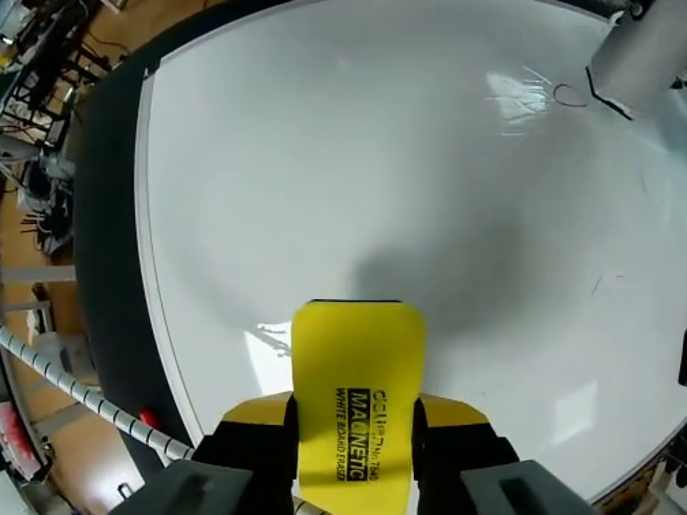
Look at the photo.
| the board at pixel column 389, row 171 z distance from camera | 7.0 inches |
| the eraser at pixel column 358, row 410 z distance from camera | 3.5 inches |
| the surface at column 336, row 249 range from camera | 7.0 inches |
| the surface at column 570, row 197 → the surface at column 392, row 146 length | 5.4 inches |
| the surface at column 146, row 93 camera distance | 8.2 inches |
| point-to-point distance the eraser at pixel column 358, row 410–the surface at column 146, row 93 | 12.8 inches |
